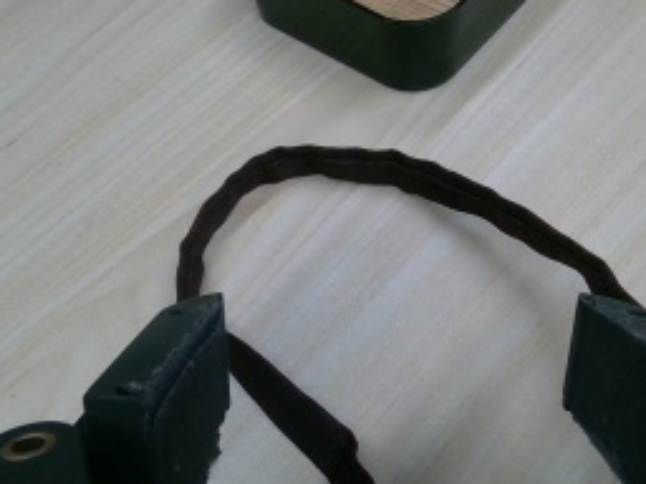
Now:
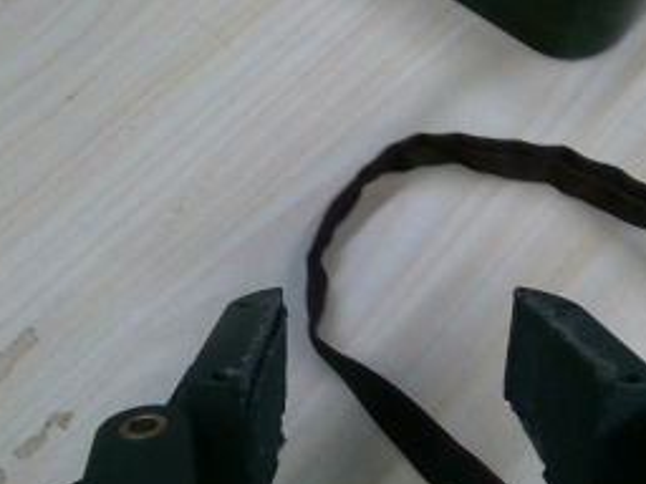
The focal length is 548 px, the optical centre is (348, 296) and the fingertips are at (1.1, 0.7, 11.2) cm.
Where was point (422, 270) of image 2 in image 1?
[285, 260]
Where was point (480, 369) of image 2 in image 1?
[330, 337]
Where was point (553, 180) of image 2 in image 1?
[396, 181]
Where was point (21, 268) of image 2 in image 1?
out of view
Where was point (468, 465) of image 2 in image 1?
[307, 407]
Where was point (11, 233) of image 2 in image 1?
out of view
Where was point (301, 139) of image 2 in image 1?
[193, 163]
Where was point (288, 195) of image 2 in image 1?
[181, 206]
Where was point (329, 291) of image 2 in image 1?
[206, 279]
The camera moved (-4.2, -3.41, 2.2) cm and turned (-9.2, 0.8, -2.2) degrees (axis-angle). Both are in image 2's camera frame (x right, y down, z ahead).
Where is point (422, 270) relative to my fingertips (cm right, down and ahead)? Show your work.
Match in image 1: (285, 260)
Lens distortion: small
Without the rotation = (285, 260) rotated by (9.2, -0.8, 2.2) degrees = (279, 167)
Disparity in x = 279 − 422 = -143 px
Pixels from centre = 279 − 348 = -69 px
Depth = (focal length × move right − pixels from centre × move ahead) / disparity = (548 × (-4.2) − (-69) × 2.2) / (-143) = (-2301.6 − (-151.8)) / (-143) = -2149.8 / (-143) = 15.0 cm
Right of the camera = (x − centre x) × depth / focal length = (422 − 348) × 15.0 / 548 = 2.0 cm
Down from the camera = (y − centre y) × depth / focal length = (270 − 296) × 15.0 / 548 = -0.7 cm
From the fingertips = (right, down, depth) − fingertips = (2.0, -0.7, 15.0) − (1.1, 0.7, 11.2) = (0.9, -1.4, 3.8) cm
If I closed now, would that point be between the fingertips? no
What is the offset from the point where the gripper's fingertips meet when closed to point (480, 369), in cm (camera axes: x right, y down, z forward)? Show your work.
Match in image 1: (330, 337)
Lens distortion: small
Without the rotation = (330, 337) rotated by (9.2, -0.8, 2.2) degrees = (322, 248)
Disparity in x = 322 − 480 = -158 px
Pixels from centre = 322 − 348 = -26 px
Depth = (focal length × move right − pixels from centre × move ahead) / disparity = (548 × (-4.2) − (-26) × 2.2) / (-158) = (-2301.6 − (-57.2)) / (-158) = -2244.4 / (-158) = 14.2 cm
Right of the camera = (x − centre x) × depth / focal length = (480 − 348) × 14.2 / 548 = 3.4 cm
Down from the camera = (y − centre y) × depth / focal length = (369 − 296) × 14.2 / 548 = 1.9 cm
From the fingertips = (right, down, depth) − fingertips = (3.4, 1.9, 14.2) − (1.1, 0.7, 11.2) = (2.3, 1.2, 3.0) cm
If I closed now, would that point be between the fingertips? no
